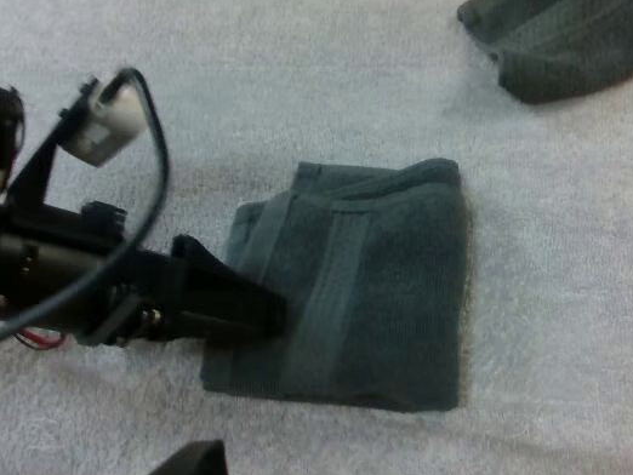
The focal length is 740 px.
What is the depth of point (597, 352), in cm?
42.0
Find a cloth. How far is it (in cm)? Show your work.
Location: (361, 245)
Edges: (246, 275), (462, 287)
Apparent size = √((462 - 246)² + (287 - 275)²) = 216 px
True size ≈ 14.0 cm
Depth = focal length · true size / apparent size = 740 · 14.0 / 216 = 48.0 cm
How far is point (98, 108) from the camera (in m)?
0.329
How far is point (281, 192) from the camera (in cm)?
49.5
